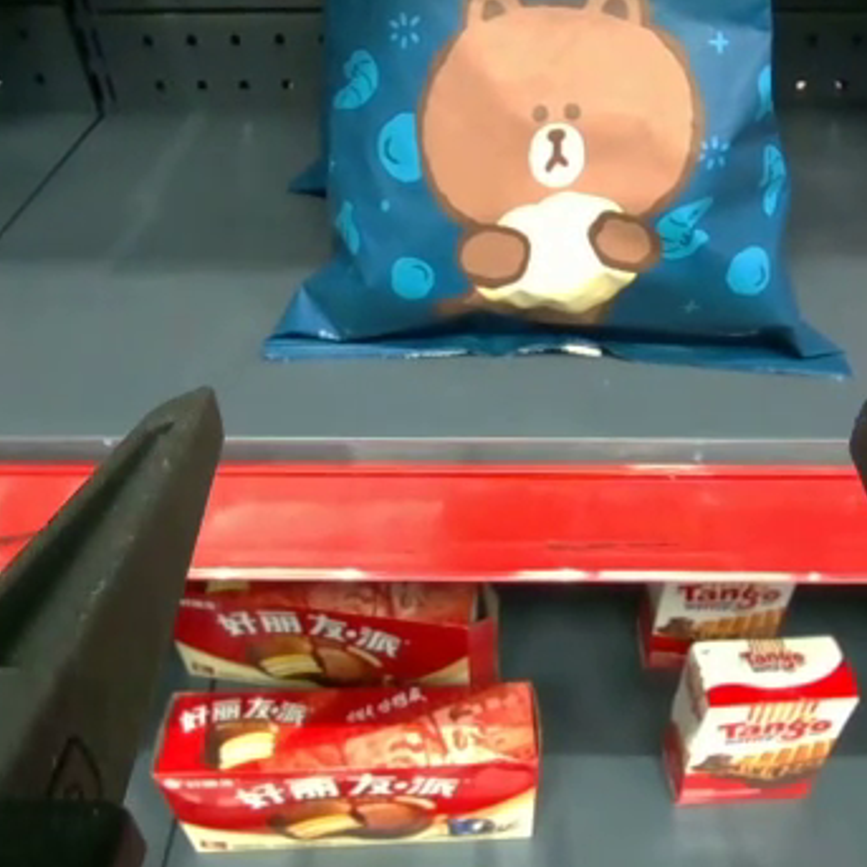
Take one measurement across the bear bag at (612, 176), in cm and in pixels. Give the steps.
Actual size ≈ 15.9 cm
Edge pixels: (325, 168), (790, 182)
Size in the image = sqrt((790 - 325)^2 + (182 - 168)^2) = 465 px
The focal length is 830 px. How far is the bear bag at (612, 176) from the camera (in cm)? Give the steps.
Distance from the camera = focal length * actual size / size in the image = 830 * 15.9 / 465 = 28.4 cm
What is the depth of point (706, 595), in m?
0.62
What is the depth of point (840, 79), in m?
0.48
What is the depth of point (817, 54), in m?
0.47
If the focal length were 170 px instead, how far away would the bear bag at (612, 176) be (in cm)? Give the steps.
Distance from the camera = focal length * actual size / size in the image = 170 * 15.9 / 465 = 5.8 cm
